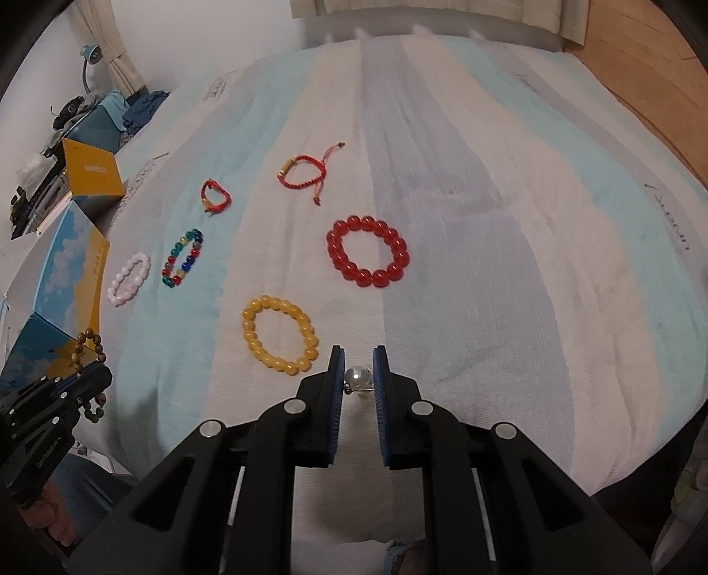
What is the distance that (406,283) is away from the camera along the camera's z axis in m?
0.219

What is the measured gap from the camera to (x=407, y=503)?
0.138 m

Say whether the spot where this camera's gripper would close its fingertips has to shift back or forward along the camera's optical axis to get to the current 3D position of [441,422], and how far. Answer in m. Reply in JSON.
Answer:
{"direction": "back", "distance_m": 0.062}

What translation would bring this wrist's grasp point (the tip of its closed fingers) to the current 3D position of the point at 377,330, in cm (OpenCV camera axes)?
(1.0, -0.5, 7.4)

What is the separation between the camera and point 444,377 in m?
0.179

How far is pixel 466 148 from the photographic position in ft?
1.015

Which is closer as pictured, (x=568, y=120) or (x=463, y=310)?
(x=463, y=310)

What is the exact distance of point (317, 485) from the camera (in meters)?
0.150

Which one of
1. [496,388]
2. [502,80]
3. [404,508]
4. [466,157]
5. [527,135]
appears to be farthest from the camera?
[502,80]

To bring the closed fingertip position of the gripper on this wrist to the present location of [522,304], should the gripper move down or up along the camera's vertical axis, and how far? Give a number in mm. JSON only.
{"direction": "up", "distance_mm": 23}

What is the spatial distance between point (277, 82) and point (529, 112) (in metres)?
0.664

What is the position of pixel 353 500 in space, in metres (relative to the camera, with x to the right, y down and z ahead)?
(-0.006, 0.144, 0.143)

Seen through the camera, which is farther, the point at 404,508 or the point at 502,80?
the point at 502,80

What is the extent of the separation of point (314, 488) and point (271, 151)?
16.31 inches

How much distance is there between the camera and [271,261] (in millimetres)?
244

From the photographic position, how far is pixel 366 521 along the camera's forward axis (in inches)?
5.29

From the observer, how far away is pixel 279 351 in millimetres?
202

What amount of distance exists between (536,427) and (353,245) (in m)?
0.215

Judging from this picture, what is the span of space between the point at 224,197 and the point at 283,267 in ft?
0.522

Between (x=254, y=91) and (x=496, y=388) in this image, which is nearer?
(x=496, y=388)

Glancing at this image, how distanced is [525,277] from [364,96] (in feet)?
1.531

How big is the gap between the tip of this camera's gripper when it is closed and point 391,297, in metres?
0.093

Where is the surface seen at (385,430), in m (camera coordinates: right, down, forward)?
(0.007, 0.041, 0.071)

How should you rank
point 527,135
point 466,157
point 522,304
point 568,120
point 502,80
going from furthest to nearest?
point 502,80, point 568,120, point 527,135, point 466,157, point 522,304

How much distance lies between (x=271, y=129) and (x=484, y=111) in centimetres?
38.8

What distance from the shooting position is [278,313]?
219mm

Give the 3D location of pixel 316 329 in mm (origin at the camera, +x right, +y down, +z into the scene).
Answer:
(-35, 32, 208)
